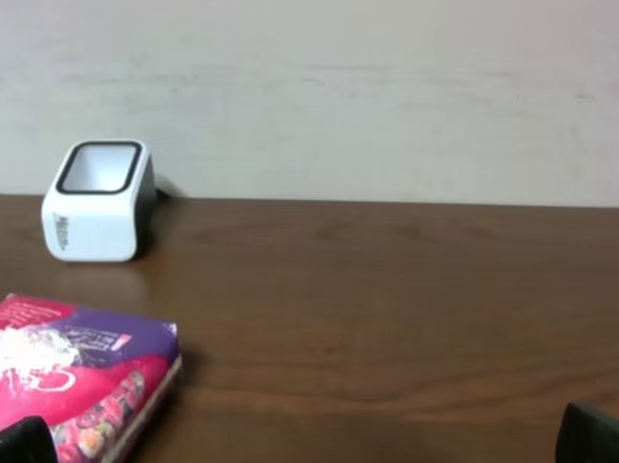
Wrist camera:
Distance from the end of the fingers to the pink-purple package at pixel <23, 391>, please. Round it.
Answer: approx. 0.21 meters
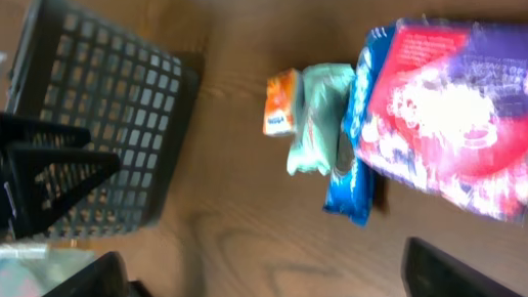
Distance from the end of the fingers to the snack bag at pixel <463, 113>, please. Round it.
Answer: approx. 0.19 meters
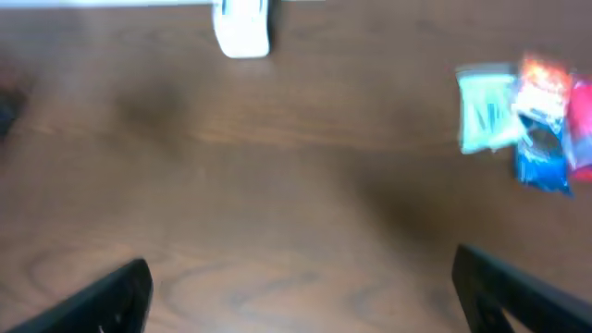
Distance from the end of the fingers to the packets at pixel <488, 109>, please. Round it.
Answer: approx. 0.43 meters
